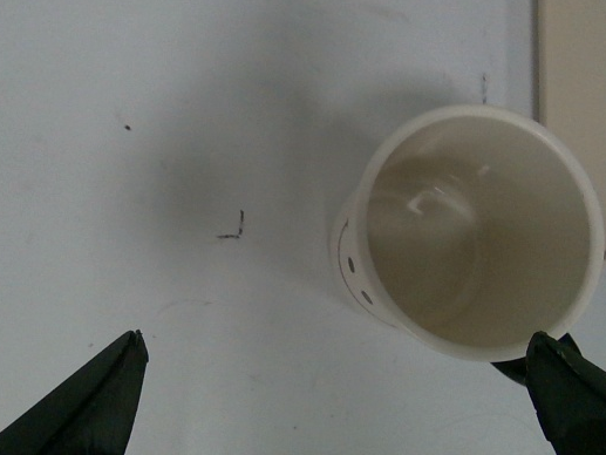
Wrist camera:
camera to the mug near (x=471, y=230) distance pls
0.262m
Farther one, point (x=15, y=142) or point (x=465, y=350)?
Point (x=15, y=142)
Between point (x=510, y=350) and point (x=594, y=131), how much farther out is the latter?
0.113m
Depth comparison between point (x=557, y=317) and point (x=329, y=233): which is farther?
Point (x=329, y=233)
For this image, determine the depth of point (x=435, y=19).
0.283m
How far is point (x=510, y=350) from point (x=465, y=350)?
0.017m
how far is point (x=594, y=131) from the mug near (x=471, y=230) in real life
0.098m
